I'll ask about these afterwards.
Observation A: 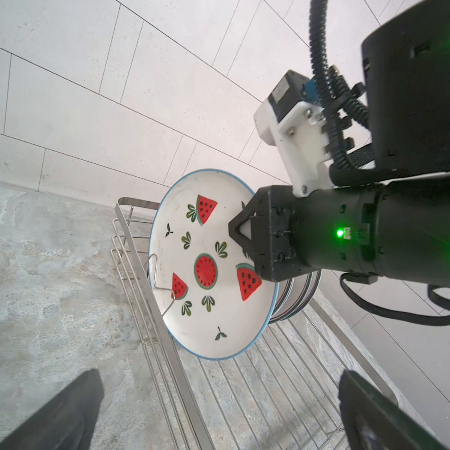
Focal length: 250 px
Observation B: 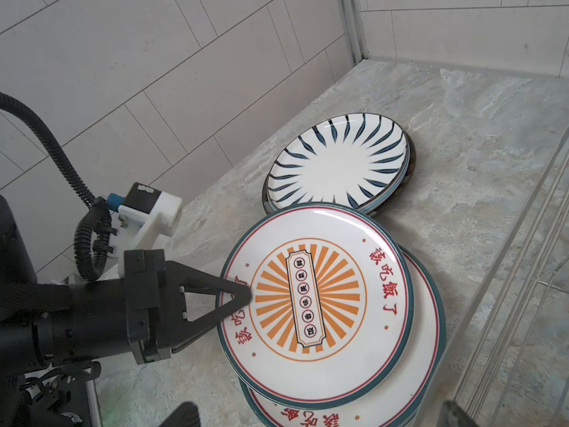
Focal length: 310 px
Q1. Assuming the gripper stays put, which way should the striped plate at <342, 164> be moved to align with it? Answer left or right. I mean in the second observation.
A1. Left

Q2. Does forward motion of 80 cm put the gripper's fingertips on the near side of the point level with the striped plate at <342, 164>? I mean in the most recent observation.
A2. No

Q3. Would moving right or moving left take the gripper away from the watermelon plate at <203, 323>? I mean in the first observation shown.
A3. Right

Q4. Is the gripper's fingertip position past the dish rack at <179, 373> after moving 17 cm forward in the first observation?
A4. Yes

